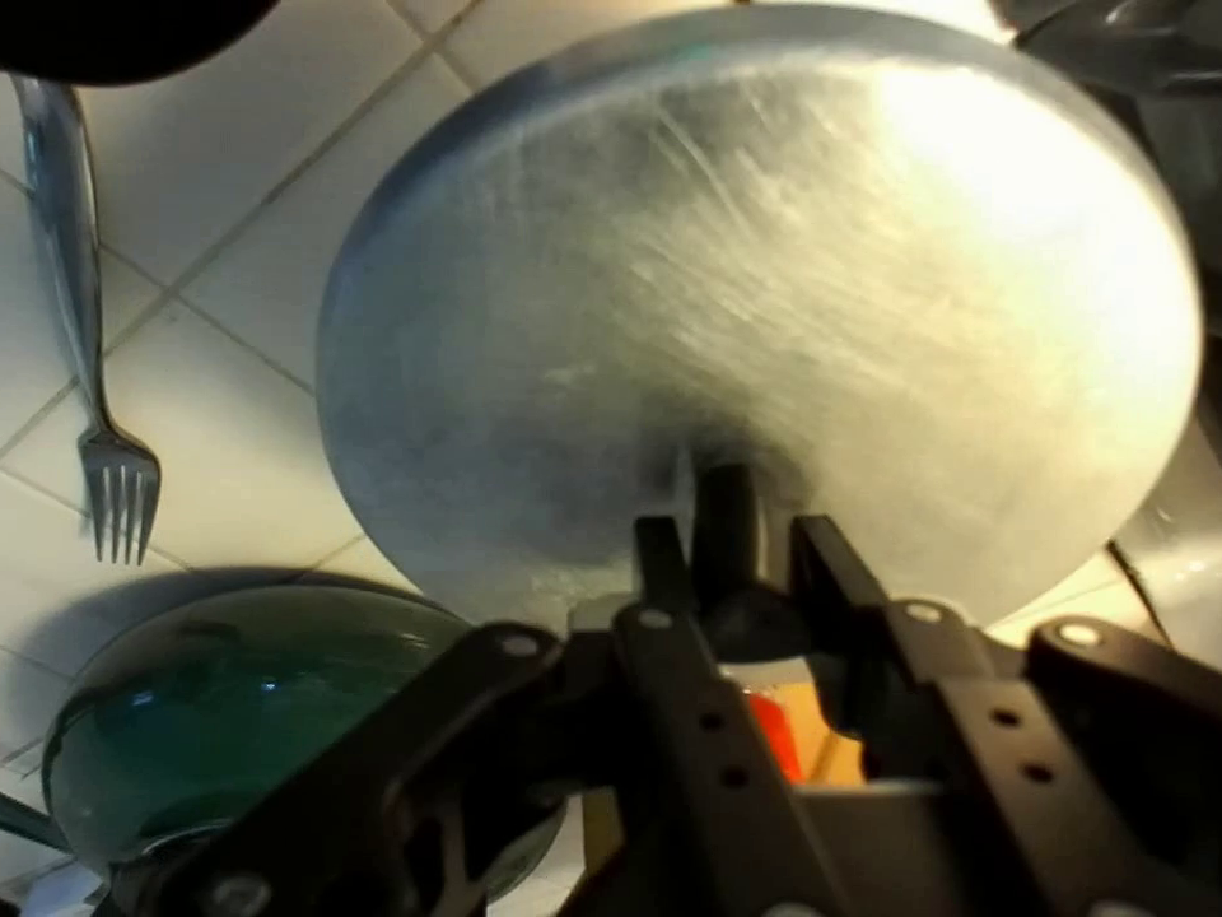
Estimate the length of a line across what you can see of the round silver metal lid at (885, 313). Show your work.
True size ≈ 13.7 cm
Opposite edges: (321, 323), (1197, 308)
Apparent size = sqrt((1197 - 321)^2 + (323 - 308)^2) = 876 px
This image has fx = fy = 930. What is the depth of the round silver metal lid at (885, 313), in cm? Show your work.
Distance from the camera = focal length * true size / apparent size = 930 * 13.7 / 876 = 14.5 cm
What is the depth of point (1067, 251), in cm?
13.5
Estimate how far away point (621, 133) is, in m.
0.13
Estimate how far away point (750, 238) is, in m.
0.14
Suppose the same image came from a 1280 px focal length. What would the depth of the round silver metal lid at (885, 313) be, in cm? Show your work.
Distance from the camera = focal length * true size / apparent size = 1280 * 13.7 / 876 = 20.0 cm
